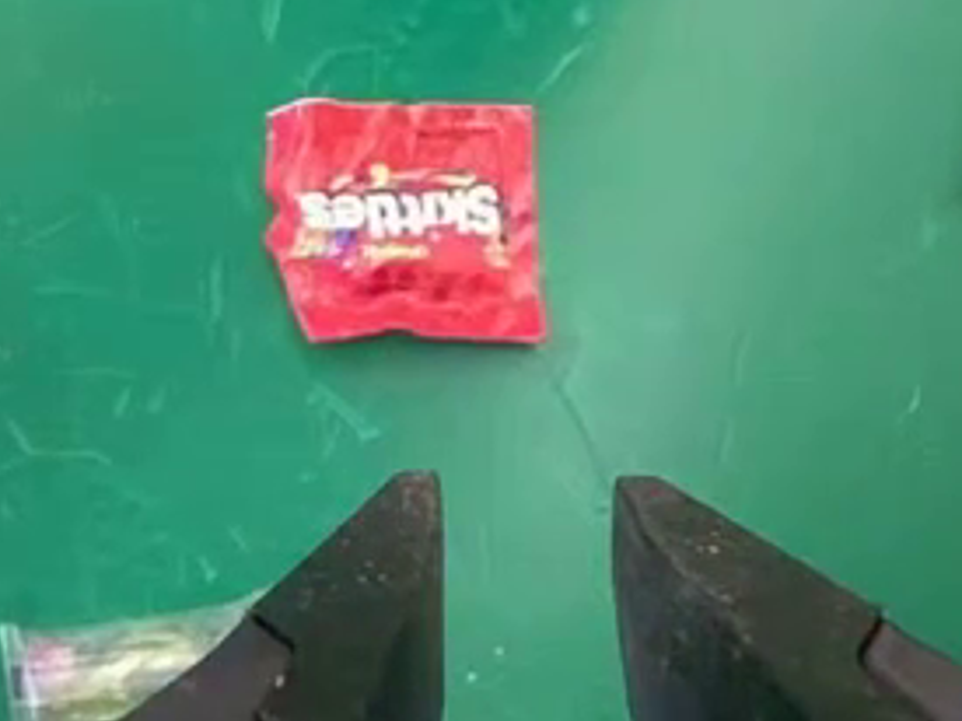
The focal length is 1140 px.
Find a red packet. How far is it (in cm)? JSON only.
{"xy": [404, 215], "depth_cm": 32.3}
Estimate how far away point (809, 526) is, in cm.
32.4
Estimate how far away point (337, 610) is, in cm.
7.6
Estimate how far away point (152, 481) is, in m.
0.315
